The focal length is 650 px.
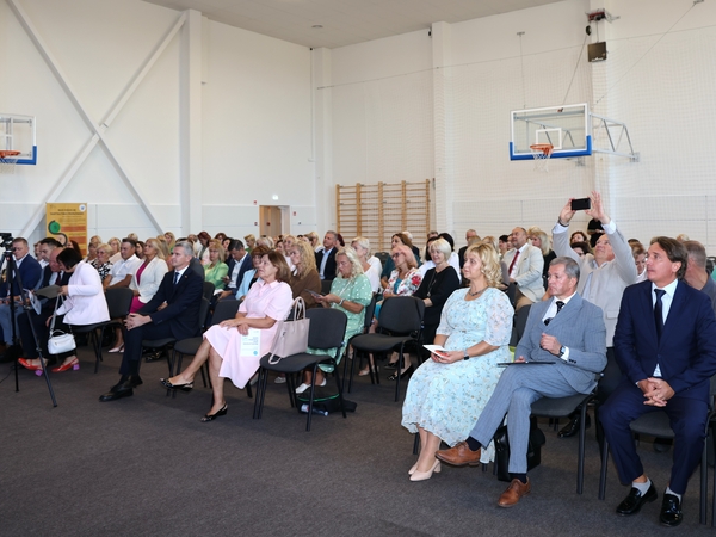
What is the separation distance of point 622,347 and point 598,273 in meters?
1.07

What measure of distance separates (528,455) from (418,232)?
36.4 feet

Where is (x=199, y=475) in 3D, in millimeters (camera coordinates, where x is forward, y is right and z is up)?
(3603, -882, -1155)

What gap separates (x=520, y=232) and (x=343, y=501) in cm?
466

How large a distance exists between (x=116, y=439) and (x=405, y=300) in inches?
99.2

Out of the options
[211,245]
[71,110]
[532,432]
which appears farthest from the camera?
[71,110]

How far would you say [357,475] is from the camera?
3604 mm

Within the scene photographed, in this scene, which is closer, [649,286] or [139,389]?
[649,286]

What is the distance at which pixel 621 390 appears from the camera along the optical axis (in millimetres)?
3314

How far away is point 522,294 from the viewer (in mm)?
6827

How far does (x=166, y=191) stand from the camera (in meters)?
13.0

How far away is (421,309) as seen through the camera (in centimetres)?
541

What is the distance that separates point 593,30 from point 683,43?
4.94 ft

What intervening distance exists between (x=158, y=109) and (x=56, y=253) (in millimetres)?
6874

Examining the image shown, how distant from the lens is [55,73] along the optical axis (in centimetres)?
1122

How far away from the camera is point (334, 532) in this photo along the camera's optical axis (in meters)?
2.91

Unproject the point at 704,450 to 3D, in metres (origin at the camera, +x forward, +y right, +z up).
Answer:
(2.96, 1.56, -0.82)

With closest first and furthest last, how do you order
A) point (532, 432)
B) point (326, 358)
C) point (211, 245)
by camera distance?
point (532, 432)
point (326, 358)
point (211, 245)

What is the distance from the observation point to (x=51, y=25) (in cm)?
1112

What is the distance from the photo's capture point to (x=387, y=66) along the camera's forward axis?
14.7 m

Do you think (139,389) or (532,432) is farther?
(139,389)

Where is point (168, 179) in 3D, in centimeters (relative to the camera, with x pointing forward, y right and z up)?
(1303, -382, 180)

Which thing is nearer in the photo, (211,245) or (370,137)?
(211,245)
